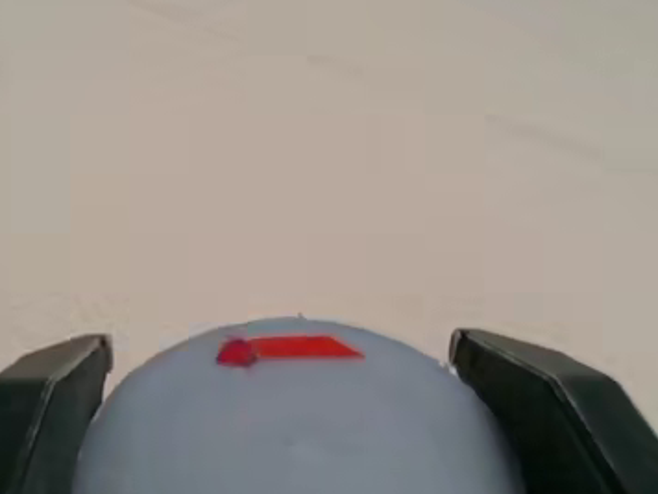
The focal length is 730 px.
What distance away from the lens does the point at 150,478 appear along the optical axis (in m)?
0.068

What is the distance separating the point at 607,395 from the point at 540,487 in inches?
0.44

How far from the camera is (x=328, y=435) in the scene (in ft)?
0.238

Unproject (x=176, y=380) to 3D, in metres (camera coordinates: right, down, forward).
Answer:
(-0.017, 0.015, 0.079)

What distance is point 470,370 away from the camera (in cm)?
9.3

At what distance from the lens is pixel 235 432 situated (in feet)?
0.236

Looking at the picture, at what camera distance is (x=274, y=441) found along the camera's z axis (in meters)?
0.071

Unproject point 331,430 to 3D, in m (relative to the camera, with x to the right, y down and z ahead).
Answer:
(0.000, 0.019, 0.073)

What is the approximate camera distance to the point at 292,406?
75 mm

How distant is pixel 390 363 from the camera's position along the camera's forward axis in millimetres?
84

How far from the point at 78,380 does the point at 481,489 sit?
0.144 feet

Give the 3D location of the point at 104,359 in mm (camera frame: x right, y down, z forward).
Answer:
(-28, 14, 88)

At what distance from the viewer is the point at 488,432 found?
8.0cm

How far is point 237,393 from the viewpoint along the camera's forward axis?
0.251ft
